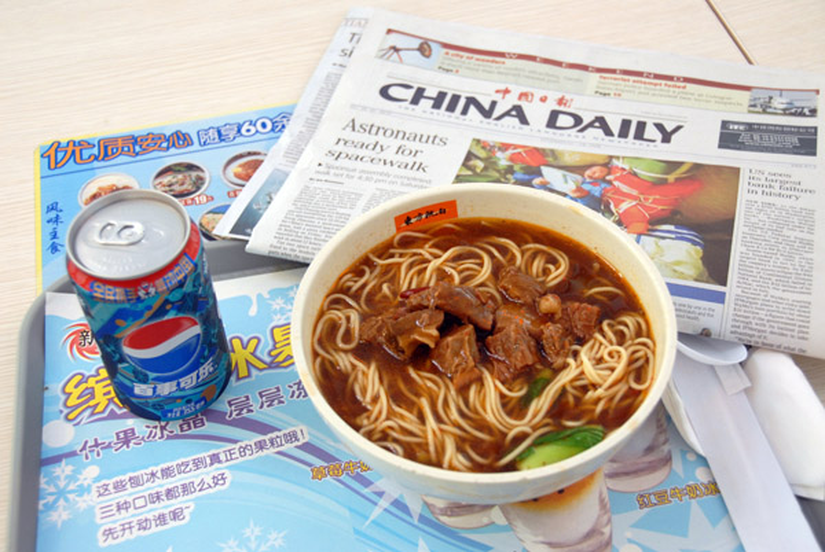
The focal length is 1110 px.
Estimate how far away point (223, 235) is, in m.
0.66
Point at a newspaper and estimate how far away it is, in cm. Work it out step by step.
Position in the image: (294, 132)
Edges: (231, 236), (366, 8)
Size in pixels = √((366 − 231)² + (236 − 8)²) = 265 px
Actual size ≈ 17.2 cm
Depth = focal length × actual size / size in pixels = 1110 × 17.2 / 265 = 72.0 cm
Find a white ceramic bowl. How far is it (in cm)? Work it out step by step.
Position in the image: (501, 209)
Edges: (294, 346), (674, 316)
Size in pixels = √((674 − 294)² + (346 − 316)²) = 381 px
Actual size ≈ 18.8 cm
Depth = focal length × actual size / size in pixels = 1110 × 18.8 / 381 = 54.8 cm
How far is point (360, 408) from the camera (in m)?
0.54
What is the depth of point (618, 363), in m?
0.54
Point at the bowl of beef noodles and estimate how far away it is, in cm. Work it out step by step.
Position in the image: (484, 341)
Edges: (292, 332), (674, 349)
Size in pixels = √((674 − 292)² + (349 − 332)²) = 382 px
Actual size ≈ 19.0 cm
Depth = focal length × actual size / size in pixels = 1110 × 19.0 / 382 = 55.2 cm
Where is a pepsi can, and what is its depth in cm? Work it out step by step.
Position in the image: (149, 302)
Edges: (113, 195), (187, 415)
Size in pixels = √((187 − 113)² + (415 − 195)²) = 232 px
Actual size ≈ 10.9 cm
Depth = focal length × actual size / size in pixels = 1110 × 10.9 / 232 = 52.2 cm
